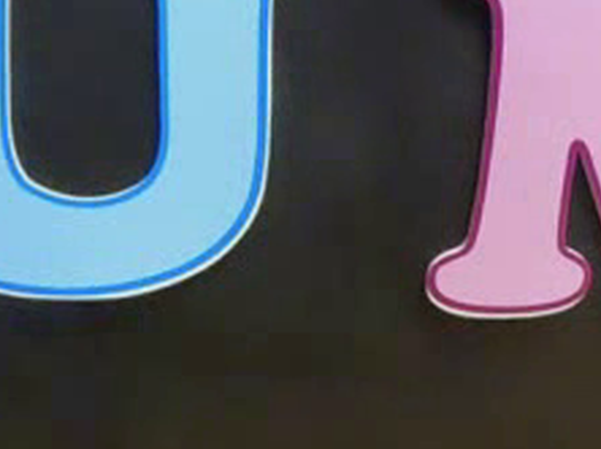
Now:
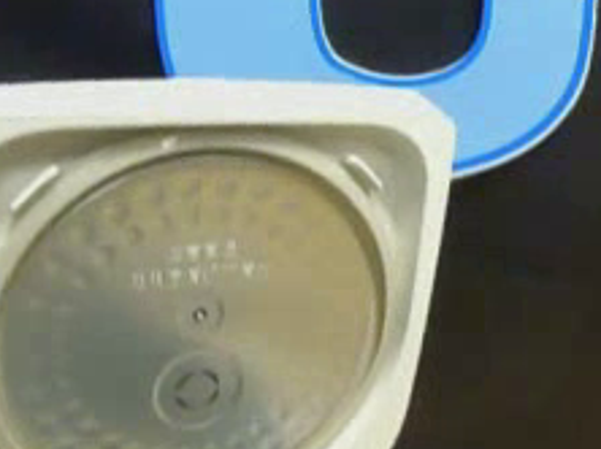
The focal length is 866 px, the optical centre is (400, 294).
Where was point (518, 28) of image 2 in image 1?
[195, 146]
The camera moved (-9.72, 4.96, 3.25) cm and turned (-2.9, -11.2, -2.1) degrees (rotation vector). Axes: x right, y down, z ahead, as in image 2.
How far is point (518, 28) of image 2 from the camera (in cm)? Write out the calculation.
In image 1: (195, 146)
Lens distortion: too large to triangulate
Depth ≈ 52.6 cm
